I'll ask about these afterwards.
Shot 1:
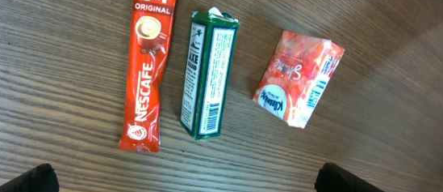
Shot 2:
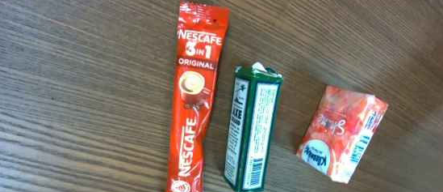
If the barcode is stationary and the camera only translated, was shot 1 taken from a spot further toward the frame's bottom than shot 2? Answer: yes
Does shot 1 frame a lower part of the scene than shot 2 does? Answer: yes
